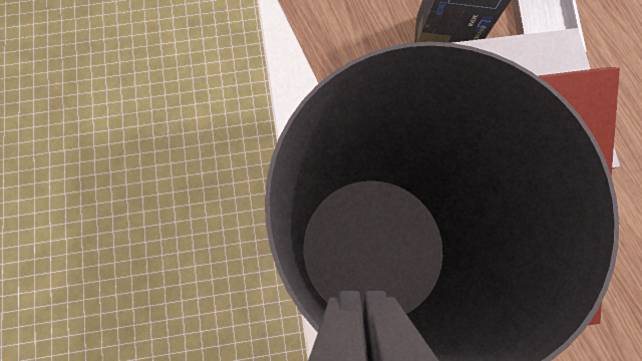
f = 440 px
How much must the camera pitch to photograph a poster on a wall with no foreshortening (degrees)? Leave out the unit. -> 76
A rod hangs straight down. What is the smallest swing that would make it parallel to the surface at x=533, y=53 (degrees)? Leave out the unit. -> 90
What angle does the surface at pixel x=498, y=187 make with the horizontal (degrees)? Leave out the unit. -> 89
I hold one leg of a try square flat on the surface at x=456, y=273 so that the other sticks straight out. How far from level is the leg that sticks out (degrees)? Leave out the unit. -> 3
